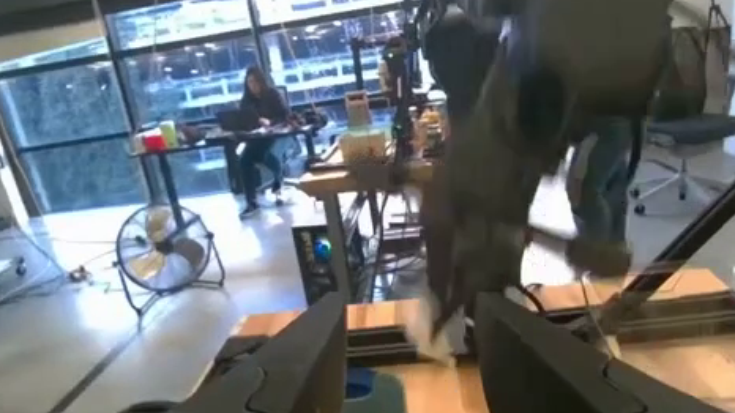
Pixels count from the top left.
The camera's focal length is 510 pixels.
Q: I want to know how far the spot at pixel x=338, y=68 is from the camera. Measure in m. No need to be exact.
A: about 4.2 m
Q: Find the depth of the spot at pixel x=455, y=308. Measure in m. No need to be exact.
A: about 0.3 m
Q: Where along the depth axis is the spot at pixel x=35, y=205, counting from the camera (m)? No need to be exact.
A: about 4.9 m
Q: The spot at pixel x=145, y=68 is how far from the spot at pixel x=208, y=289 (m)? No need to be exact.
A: about 2.2 m
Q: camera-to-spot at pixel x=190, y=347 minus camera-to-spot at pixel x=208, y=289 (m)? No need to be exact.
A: about -0.7 m
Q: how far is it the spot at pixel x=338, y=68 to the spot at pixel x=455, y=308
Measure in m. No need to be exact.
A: about 4.1 m
